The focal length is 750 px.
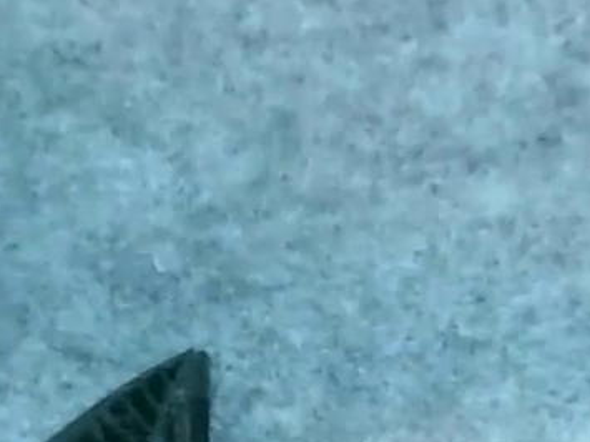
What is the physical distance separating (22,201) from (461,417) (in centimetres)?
7.7

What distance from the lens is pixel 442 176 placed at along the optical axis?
4.70 inches

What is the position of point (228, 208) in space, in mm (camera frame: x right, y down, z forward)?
(-10, -2, 115)

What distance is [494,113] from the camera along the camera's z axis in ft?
0.39

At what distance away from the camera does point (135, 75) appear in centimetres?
11.2

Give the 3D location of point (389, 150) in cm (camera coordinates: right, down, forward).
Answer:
(1.5, -1.1, 11.8)

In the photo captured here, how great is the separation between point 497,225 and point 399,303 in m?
0.02

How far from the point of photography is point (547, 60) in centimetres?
12.0

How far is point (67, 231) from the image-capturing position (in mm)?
112

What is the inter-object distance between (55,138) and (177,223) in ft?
0.07

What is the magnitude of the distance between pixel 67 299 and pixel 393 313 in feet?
0.17

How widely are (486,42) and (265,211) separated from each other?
0.04 m

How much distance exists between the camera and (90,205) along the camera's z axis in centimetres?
11.3

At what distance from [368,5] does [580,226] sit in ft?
0.16

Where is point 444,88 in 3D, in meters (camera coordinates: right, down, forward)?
(0.023, -0.021, 0.119)

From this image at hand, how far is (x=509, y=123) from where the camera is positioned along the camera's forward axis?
120mm

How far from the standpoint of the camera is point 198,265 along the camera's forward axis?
0.12 m

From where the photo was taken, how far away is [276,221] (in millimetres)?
116
